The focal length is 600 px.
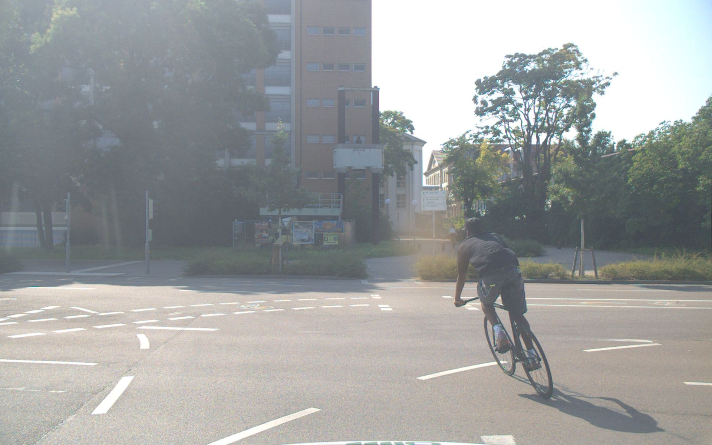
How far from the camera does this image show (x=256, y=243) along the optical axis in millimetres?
37327

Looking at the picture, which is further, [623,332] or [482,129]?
[482,129]

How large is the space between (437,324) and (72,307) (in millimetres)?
8259

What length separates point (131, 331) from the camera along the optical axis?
9.91 meters

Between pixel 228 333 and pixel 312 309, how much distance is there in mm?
3681

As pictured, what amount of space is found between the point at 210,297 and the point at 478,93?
42.0 m

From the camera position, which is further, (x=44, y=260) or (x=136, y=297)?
(x=44, y=260)

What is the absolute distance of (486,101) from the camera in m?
53.6

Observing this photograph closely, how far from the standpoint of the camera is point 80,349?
8.13m

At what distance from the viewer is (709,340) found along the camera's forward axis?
8910 mm

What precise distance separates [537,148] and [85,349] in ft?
164

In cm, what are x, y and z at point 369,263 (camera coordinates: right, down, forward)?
(36, 207, 2907)

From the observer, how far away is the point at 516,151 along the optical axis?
184ft

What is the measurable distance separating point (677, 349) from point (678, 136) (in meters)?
25.2

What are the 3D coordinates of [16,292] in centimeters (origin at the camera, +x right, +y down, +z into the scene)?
(-1014, 205, 1757)

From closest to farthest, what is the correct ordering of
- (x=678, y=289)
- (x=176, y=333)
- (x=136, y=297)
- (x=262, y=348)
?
(x=262, y=348) → (x=176, y=333) → (x=136, y=297) → (x=678, y=289)

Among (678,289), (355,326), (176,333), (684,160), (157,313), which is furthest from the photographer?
(684,160)

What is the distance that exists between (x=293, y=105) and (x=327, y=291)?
47.3 metres

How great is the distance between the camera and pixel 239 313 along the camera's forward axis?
1258 centimetres

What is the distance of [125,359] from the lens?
7517 millimetres

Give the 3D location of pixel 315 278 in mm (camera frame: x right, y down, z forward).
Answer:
(-1863, 2255, 23884)

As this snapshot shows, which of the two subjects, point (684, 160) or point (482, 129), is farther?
point (482, 129)

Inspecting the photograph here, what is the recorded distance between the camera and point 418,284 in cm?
2112
